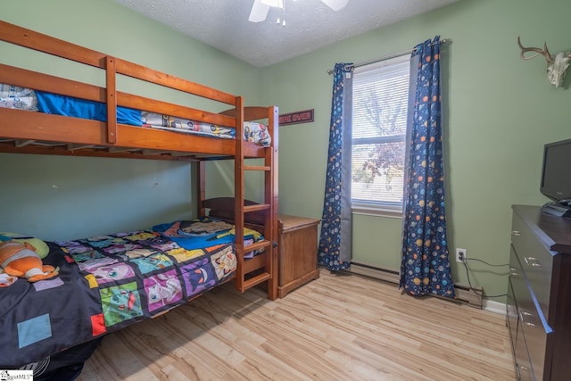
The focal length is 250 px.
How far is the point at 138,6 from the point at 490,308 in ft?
12.7

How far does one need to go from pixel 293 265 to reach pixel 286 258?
12 centimetres

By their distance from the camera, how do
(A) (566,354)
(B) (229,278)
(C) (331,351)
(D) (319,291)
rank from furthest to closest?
1. (D) (319,291)
2. (B) (229,278)
3. (C) (331,351)
4. (A) (566,354)

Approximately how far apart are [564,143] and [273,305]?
7.29ft

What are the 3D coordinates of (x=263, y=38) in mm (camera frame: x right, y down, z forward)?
(-231, -1603, 2648)

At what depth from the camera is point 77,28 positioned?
194 centimetres

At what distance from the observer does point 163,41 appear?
7.98 feet

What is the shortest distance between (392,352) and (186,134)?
1826mm

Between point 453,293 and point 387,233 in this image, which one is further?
point 387,233

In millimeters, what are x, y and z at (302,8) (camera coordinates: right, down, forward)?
(141, -1559, 2146)

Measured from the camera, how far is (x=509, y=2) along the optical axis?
187 cm

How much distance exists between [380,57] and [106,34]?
2447 mm

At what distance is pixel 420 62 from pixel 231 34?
1.84 metres

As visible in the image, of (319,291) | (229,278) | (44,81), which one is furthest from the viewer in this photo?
(319,291)

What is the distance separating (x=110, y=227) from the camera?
7.24 ft

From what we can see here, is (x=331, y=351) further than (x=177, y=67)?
No

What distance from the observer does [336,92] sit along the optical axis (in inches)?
106

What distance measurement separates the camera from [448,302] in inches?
83.0

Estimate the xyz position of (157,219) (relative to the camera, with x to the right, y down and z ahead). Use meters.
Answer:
(-1.29, 0.30, 2.52)

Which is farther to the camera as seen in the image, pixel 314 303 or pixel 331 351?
pixel 314 303

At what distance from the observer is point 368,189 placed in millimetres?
2641

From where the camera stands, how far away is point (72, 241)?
1.92 meters

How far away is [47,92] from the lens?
106 cm
